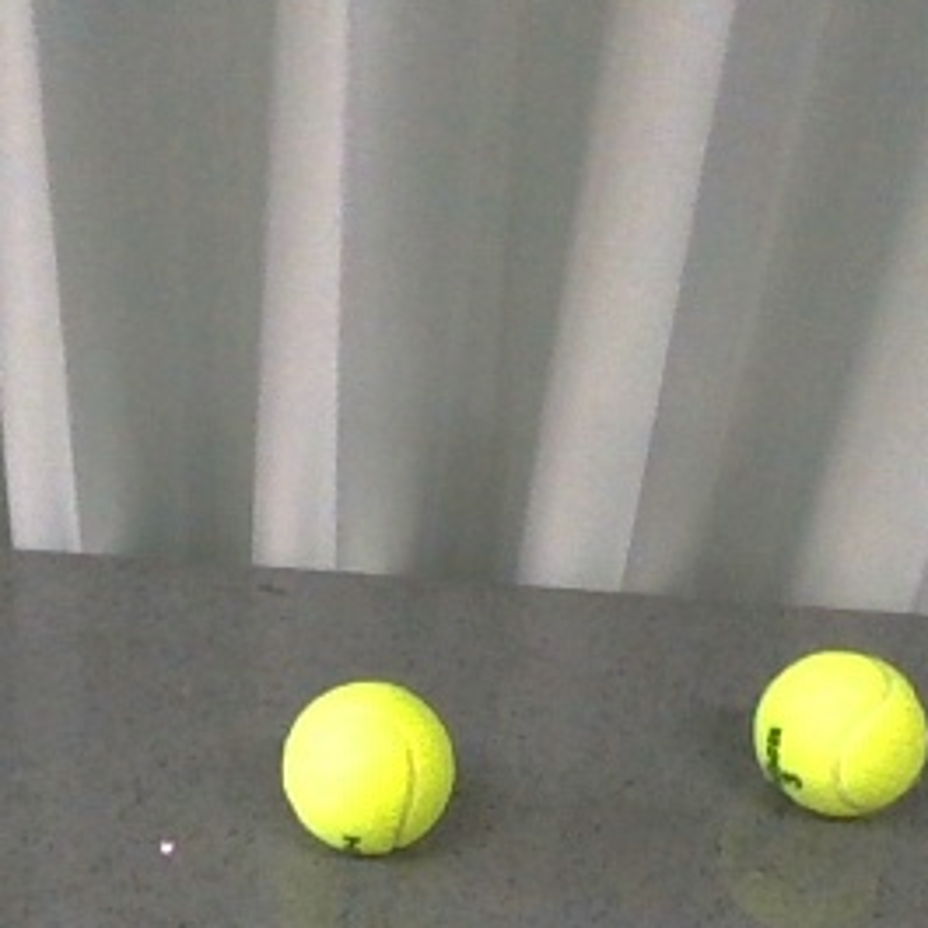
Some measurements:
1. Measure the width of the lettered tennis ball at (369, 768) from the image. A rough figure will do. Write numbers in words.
six centimetres
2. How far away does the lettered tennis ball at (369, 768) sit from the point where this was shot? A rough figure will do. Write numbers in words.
fifty-three centimetres
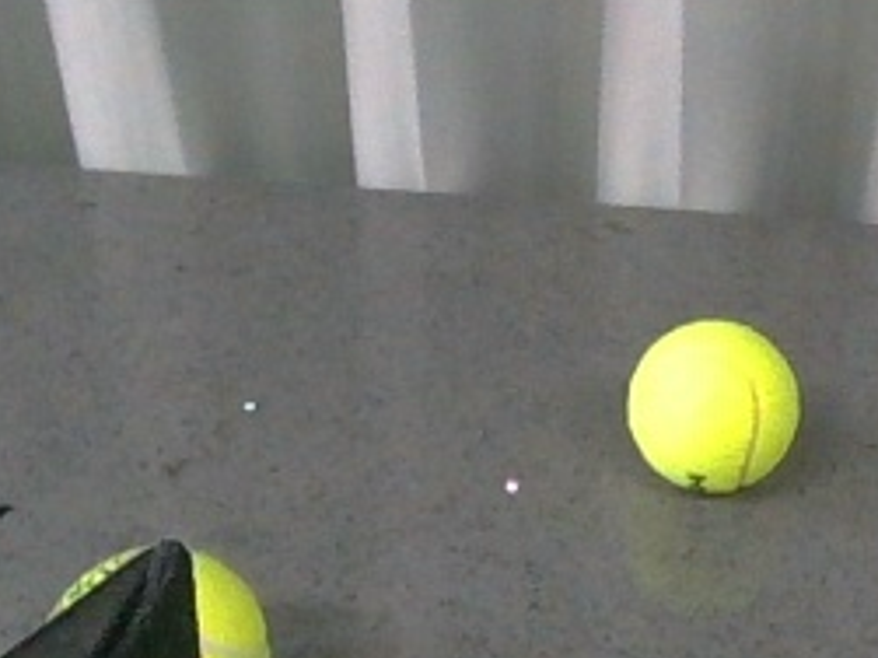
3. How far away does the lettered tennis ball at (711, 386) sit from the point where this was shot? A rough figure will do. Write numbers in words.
fifty-three centimetres
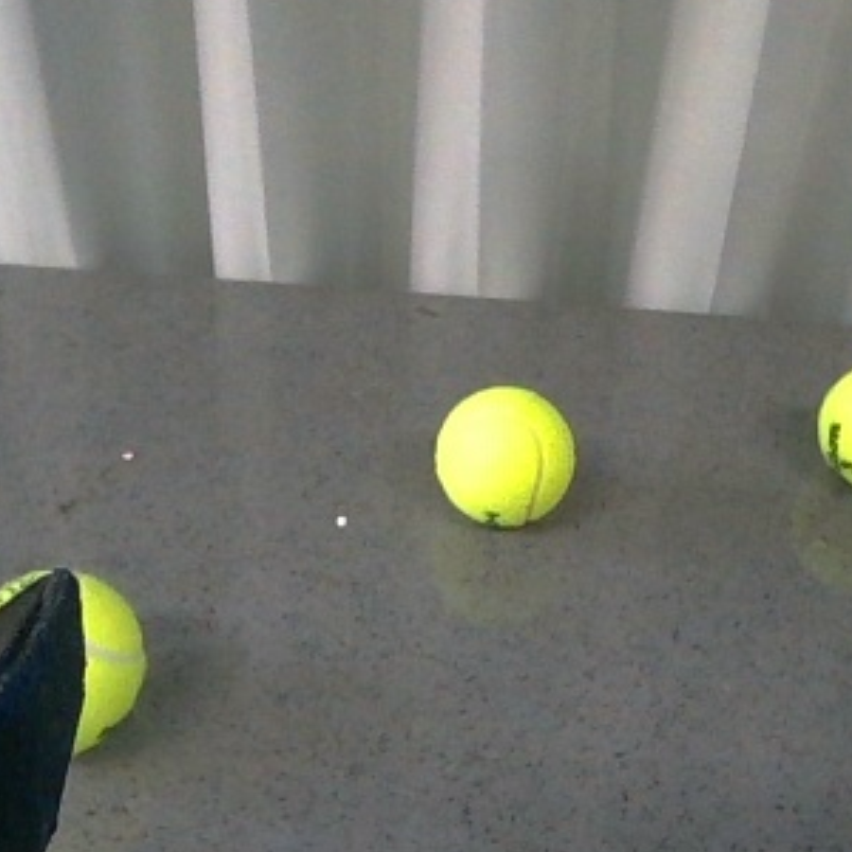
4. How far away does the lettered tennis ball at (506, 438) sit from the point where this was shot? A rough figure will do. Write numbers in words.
fifty-three centimetres
